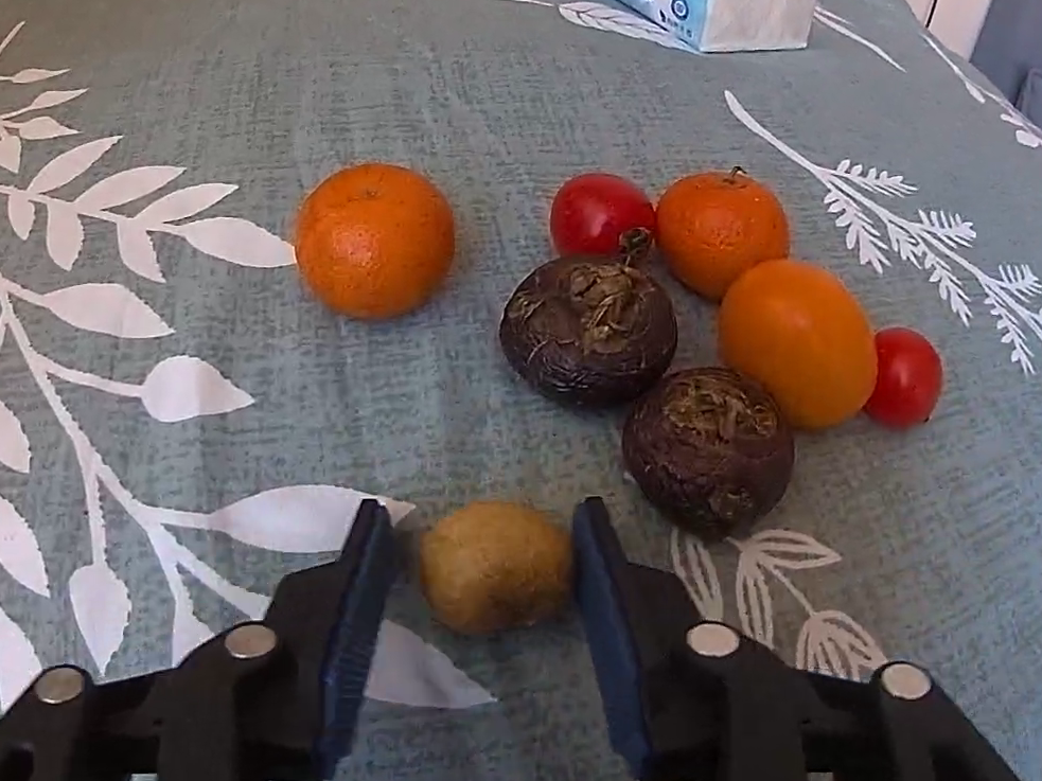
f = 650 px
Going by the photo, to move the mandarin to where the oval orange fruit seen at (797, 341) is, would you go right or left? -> Right
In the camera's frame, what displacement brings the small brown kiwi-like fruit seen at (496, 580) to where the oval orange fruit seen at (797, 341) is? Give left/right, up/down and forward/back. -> Right by 0.070 m, up by 0.041 m, forward by 0.032 m
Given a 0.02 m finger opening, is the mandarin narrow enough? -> No
